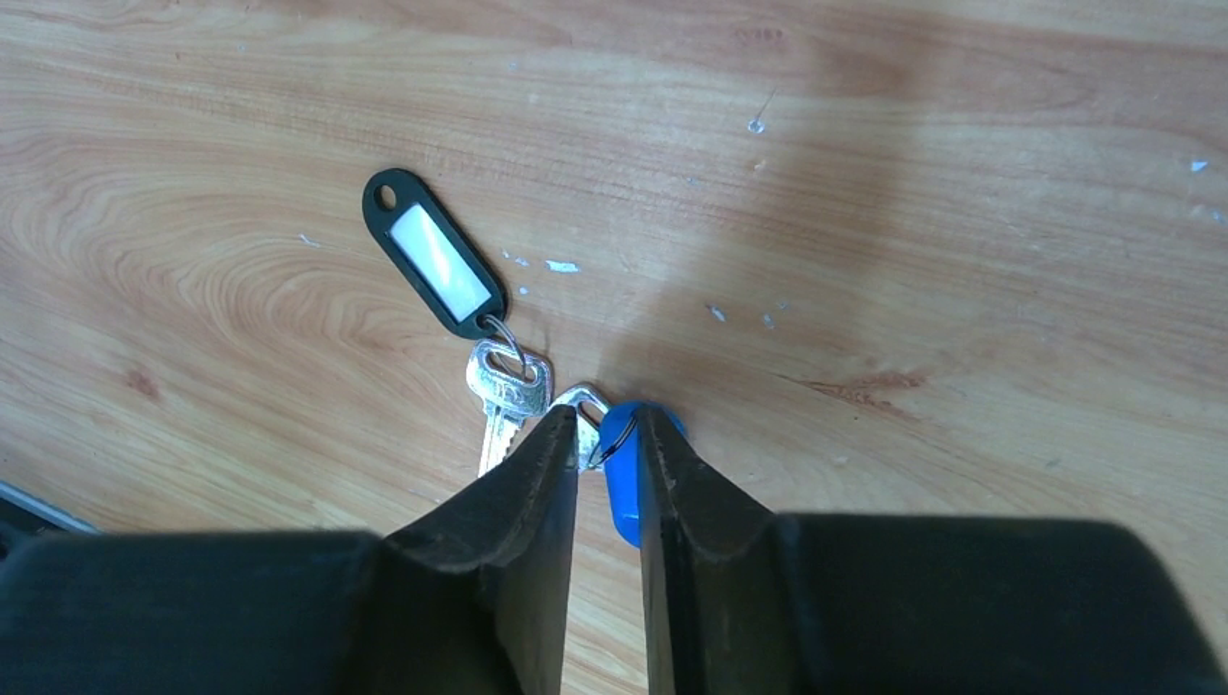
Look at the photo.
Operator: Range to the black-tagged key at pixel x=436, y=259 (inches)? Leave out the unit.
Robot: 6.1
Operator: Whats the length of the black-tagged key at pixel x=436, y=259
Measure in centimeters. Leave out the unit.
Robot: 4.8
